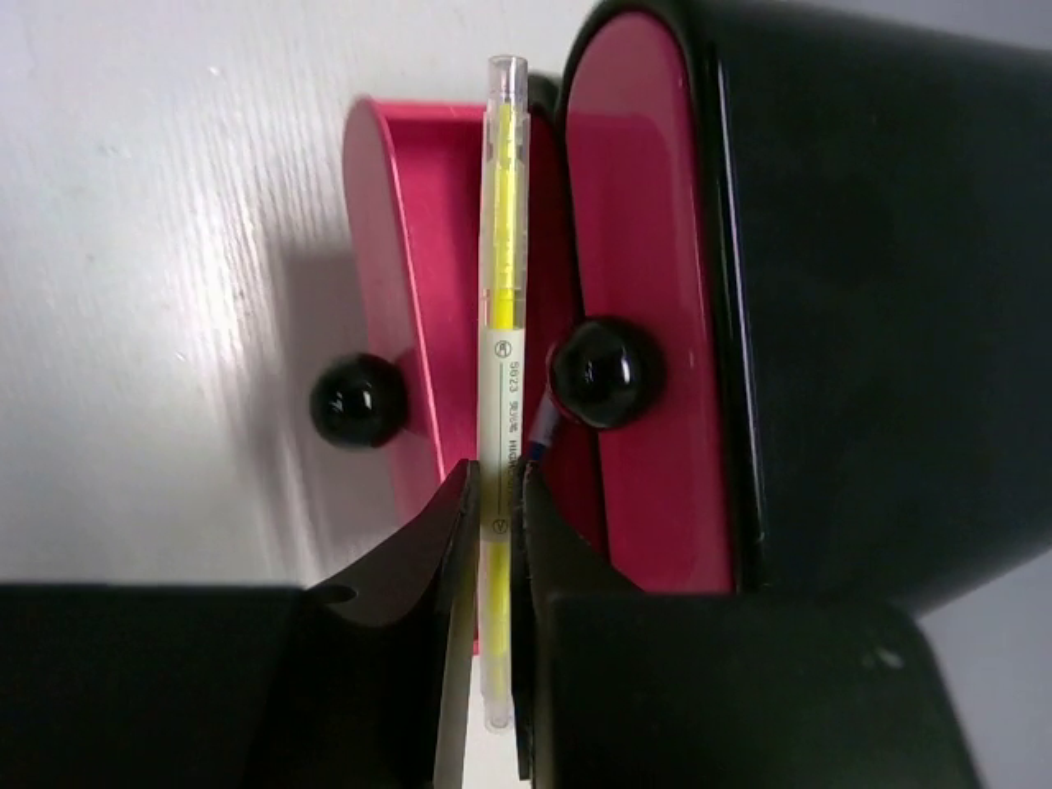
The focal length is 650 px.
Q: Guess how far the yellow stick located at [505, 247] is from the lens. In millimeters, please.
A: ~136 millimeters
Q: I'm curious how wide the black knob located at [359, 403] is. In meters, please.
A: ~0.029 meters
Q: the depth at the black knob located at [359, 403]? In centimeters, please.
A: ~18.8 centimeters
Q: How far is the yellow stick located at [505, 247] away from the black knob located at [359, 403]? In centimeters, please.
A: ~7.6 centimeters
